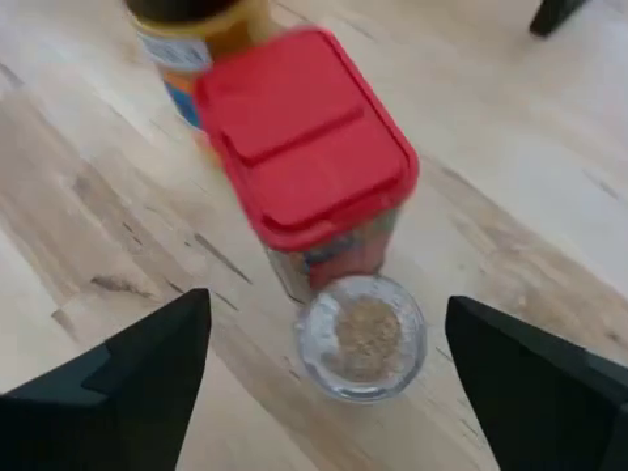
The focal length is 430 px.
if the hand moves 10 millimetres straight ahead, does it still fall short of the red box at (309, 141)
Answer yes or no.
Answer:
yes
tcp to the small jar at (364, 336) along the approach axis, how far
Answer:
0.005 metres
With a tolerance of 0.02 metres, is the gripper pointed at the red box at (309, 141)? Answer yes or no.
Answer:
no
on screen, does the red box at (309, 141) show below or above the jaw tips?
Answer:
above
